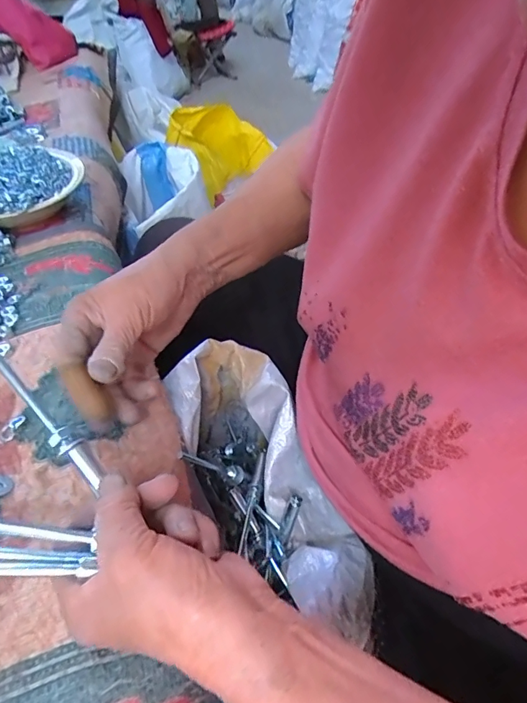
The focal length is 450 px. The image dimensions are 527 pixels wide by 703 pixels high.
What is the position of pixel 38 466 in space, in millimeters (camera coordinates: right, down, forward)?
(-158, 81, 313)

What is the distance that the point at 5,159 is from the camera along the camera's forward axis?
56.4cm

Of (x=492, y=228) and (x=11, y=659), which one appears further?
(x=11, y=659)

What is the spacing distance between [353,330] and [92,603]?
0.202m

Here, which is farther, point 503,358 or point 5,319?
point 5,319

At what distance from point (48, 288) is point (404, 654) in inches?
18.30

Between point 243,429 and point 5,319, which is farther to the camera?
point 243,429

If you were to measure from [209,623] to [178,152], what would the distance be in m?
0.887

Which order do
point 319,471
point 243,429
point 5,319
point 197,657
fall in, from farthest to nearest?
point 243,429 > point 5,319 > point 319,471 > point 197,657

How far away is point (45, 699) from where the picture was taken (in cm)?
21.9

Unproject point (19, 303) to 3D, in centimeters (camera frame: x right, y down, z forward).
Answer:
(-23.7, -4.7, 43.3)

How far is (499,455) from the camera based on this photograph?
0.191m

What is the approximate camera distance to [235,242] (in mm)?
366

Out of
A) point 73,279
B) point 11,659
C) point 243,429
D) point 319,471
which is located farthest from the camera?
point 243,429

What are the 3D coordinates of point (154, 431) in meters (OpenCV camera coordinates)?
(-0.086, 0.063, 0.354)

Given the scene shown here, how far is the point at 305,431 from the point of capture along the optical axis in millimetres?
402

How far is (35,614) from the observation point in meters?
0.245

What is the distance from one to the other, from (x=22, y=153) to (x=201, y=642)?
23.89 inches

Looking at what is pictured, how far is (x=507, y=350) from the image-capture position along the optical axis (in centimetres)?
18.4

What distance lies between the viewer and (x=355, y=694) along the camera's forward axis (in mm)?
195

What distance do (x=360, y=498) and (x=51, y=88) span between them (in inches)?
42.58

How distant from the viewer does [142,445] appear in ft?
1.108

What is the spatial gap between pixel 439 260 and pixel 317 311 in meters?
0.108
